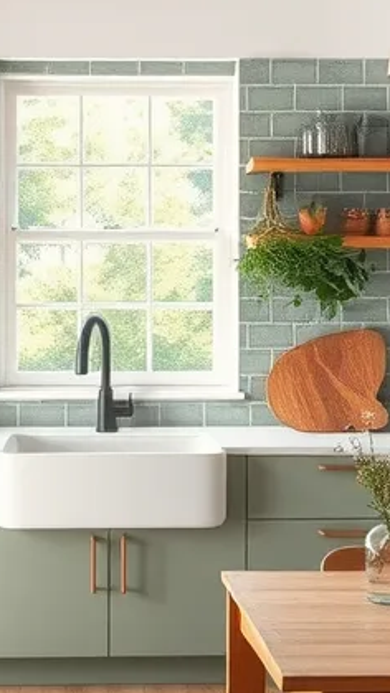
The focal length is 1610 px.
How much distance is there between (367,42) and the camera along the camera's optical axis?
5.97 m

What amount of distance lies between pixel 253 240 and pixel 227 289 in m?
0.30

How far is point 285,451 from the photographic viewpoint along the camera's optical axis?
18.0 feet

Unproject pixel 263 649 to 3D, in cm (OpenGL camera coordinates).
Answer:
(12, -52, -279)

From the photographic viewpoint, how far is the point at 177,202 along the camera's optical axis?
6.14 meters

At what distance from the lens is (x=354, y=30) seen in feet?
19.6

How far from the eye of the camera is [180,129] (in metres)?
6.13

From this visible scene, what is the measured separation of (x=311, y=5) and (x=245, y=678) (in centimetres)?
319

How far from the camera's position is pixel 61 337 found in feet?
20.2

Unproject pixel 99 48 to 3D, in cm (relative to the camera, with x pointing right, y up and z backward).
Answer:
(-35, 110, -590)

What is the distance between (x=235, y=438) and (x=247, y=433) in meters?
0.16

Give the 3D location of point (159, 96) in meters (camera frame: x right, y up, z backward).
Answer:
(-0.14, 0.95, -6.11)

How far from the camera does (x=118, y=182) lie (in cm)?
613

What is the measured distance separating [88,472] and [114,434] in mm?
477

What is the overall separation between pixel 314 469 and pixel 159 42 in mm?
1686

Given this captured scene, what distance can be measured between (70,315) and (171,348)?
0.41 metres

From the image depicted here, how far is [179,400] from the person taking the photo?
6036mm

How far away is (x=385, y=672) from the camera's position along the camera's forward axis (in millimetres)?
2561
